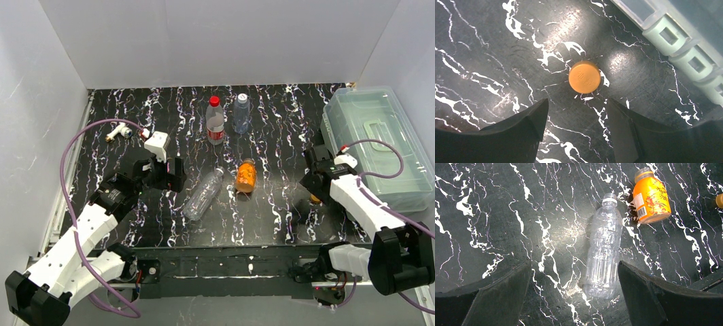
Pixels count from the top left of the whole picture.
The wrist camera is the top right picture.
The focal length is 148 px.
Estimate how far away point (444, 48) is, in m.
0.19
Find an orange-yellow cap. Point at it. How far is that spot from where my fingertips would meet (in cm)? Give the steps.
Where the fingertips would meet: at (577, 102), depth ≈ 14.9 cm
Orange-yellow cap: at (584, 77), depth ≈ 17.8 cm
Forward = object depth - fingertip depth = 17.8 - 14.9 = 2.9 cm
Right of the fingertips ≈ 0.8 cm
Down from the fingertips ≈ -2.6 cm
Distance = sqrt(forward^2 + right^2 + down^2) = sqrt(2.9^2 + 0.8^2 + (-2.6)^2) = 4.0 cm
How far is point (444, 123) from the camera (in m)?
0.22
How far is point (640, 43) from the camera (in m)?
0.18
